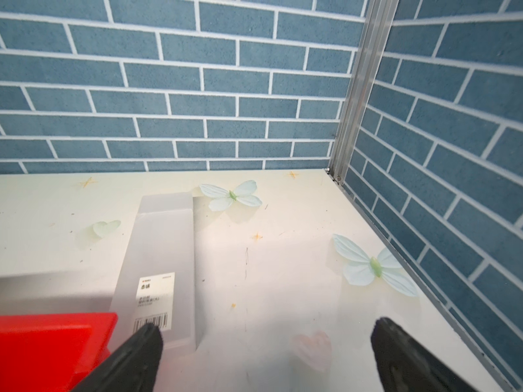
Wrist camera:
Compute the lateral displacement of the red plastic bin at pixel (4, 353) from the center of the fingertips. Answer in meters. Something like 0.17 meters left.
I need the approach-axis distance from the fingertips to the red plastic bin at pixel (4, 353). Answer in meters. The red plastic bin at pixel (4, 353) is 0.02 meters ahead.
